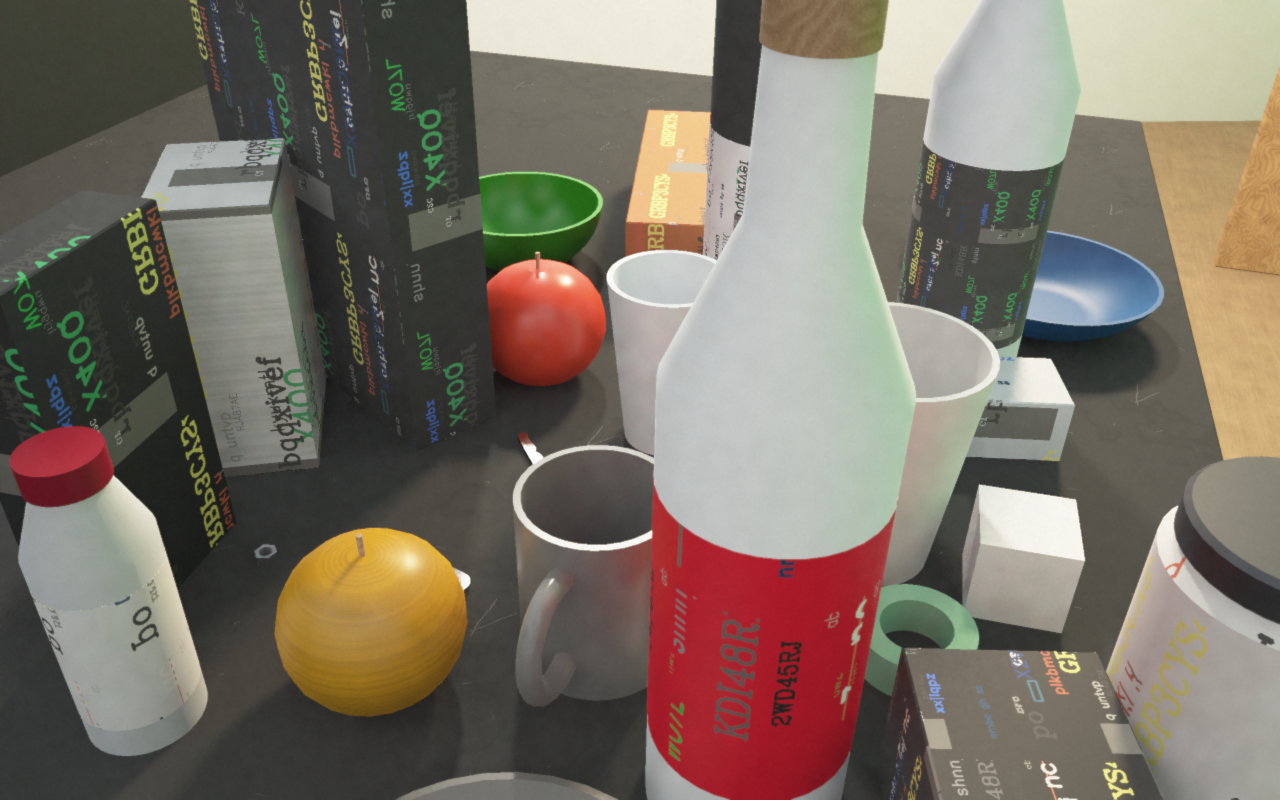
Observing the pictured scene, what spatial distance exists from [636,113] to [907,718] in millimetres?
831

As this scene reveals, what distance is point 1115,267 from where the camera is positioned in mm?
754

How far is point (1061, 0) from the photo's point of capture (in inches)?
21.23

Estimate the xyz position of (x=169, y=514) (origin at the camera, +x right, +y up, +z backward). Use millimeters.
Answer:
(-215, -52, -487)

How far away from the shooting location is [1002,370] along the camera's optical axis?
60.6cm

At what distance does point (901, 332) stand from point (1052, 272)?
32.2 cm

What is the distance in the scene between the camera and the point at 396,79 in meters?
0.49

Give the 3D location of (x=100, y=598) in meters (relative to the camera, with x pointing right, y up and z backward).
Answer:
(-0.192, -0.071, -0.380)

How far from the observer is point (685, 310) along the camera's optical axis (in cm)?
53.6

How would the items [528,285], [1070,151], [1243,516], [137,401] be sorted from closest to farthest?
[1243,516] < [137,401] < [528,285] < [1070,151]

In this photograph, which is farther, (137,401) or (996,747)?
(137,401)

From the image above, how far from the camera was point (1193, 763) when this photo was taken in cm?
34.3

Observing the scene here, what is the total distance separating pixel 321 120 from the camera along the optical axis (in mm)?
535

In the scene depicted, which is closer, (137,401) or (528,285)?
(137,401)

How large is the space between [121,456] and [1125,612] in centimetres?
45.5

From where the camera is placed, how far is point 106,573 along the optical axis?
0.38 metres

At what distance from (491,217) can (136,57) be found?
19.09 inches
